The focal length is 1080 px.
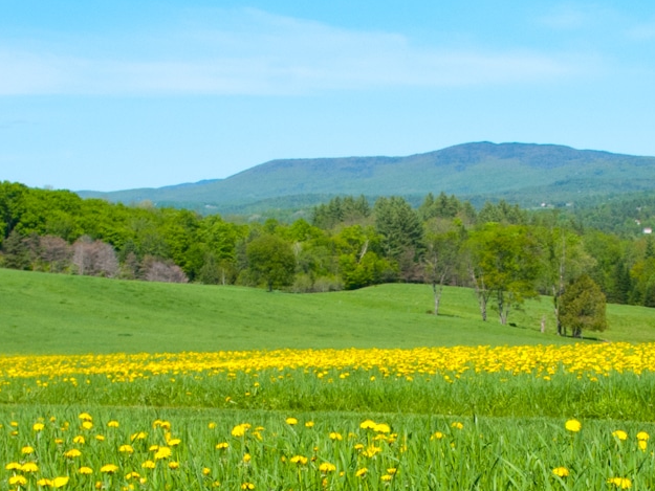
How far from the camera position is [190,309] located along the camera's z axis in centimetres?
7498

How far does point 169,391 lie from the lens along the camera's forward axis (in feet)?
52.1

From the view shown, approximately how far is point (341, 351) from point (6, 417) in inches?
862

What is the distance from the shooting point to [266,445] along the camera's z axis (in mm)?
6426

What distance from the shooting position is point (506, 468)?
4949mm

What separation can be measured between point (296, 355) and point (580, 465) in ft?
81.9

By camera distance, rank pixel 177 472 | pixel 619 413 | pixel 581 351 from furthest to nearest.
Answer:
pixel 581 351 > pixel 619 413 > pixel 177 472

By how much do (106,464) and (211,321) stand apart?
63950mm

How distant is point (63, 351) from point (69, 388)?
34.5m

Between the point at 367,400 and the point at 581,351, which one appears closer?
the point at 367,400

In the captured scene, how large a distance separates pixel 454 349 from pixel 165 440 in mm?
20866

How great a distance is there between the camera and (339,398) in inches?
542

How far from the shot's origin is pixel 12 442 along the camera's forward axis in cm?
758

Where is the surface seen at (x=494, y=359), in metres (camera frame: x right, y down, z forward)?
(3.13, 2.14, 19.85)

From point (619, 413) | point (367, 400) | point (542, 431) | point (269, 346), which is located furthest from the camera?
point (269, 346)

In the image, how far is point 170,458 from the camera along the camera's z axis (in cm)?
625

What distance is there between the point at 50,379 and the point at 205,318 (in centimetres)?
5124

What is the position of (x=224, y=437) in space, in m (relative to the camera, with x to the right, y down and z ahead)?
(-0.67, 1.31, 7.57)

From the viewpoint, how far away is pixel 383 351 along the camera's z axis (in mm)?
28125

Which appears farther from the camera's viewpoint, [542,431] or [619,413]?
[619,413]

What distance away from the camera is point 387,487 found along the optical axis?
4.78m

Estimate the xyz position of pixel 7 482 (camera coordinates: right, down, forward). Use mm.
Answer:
(-1527, 1161, 5635)

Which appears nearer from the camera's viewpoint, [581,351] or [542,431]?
[542,431]
